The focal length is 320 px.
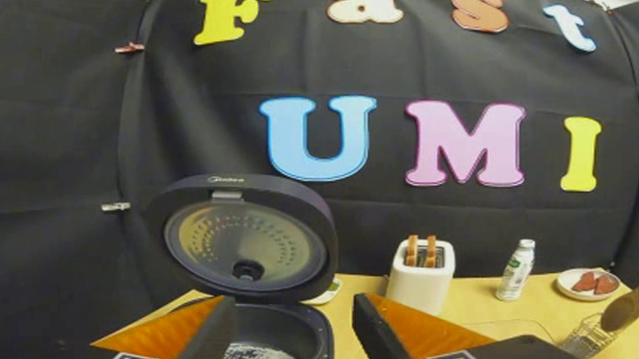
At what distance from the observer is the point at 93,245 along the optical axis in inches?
34.15

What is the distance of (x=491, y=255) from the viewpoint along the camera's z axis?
0.837 m

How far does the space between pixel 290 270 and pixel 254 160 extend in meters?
0.610

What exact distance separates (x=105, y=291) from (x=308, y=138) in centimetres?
98.1

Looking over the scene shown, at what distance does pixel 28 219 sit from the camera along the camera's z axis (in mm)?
624

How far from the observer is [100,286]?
0.879m

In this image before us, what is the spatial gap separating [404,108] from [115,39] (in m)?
1.061

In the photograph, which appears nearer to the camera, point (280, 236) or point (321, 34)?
point (280, 236)

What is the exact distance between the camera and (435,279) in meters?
0.575

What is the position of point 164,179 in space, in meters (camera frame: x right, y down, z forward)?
(-0.539, 0.001, 0.993)

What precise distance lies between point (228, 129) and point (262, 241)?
667 millimetres

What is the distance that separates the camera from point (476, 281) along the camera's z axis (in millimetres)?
799

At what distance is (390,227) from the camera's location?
0.908 metres

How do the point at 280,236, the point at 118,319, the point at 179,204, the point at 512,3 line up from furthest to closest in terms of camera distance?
the point at 118,319, the point at 512,3, the point at 280,236, the point at 179,204

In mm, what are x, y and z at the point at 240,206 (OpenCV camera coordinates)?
(-86, 35, 334)

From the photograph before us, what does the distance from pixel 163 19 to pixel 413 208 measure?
1.182m

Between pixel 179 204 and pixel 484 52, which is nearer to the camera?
pixel 179 204

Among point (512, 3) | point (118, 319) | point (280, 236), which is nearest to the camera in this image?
point (280, 236)

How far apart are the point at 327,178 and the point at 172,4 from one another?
967mm

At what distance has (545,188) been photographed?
2.503 feet

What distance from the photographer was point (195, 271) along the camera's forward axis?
42.5 centimetres

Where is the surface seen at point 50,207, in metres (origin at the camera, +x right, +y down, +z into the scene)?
(-0.835, 0.106, 0.705)

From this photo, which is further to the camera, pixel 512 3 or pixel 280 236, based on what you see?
pixel 512 3
